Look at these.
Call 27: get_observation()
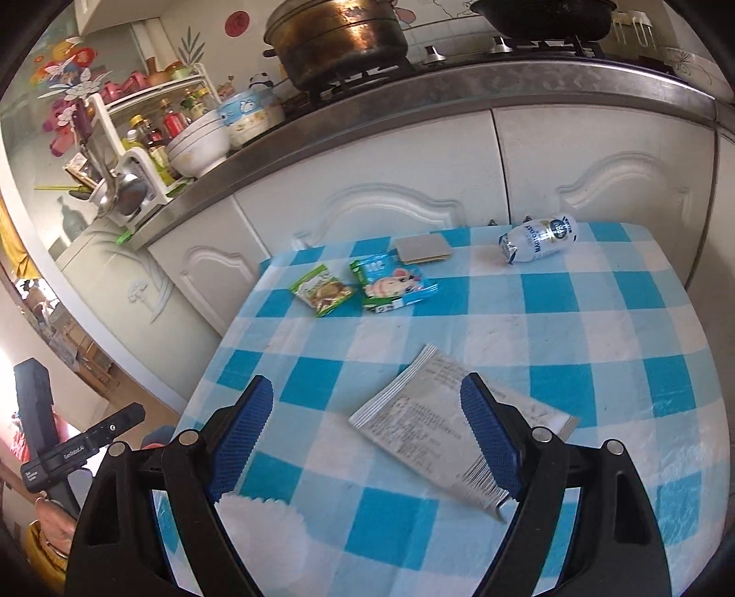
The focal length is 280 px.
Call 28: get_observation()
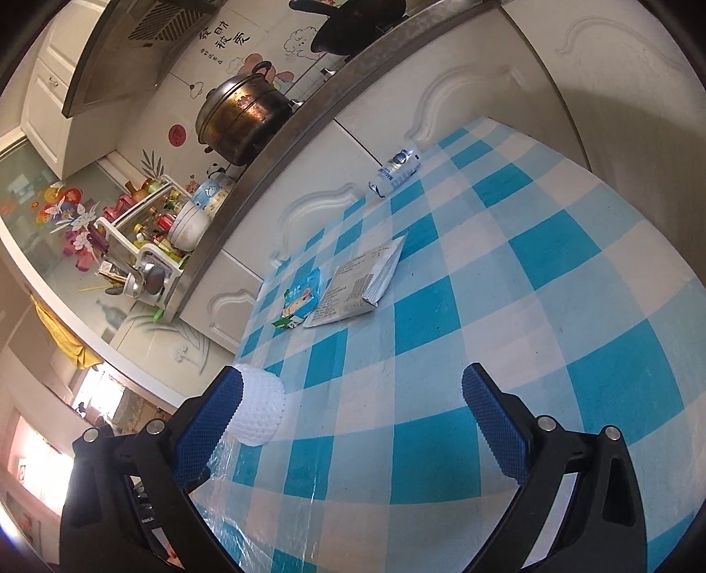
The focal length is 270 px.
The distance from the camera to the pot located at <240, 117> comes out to 53.9 centimeters.
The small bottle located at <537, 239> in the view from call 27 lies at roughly 24.9 centimeters from the camera.
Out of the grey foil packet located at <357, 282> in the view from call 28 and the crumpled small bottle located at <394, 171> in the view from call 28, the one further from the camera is the crumpled small bottle.
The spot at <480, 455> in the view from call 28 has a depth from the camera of 11.2 centimeters.
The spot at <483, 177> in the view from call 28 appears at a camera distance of 25.7 centimeters.
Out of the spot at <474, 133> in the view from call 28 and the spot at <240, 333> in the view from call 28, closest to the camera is the spot at <474, 133> in the view from call 28.
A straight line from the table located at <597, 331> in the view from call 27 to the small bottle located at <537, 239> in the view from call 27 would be 11.2 centimeters long.
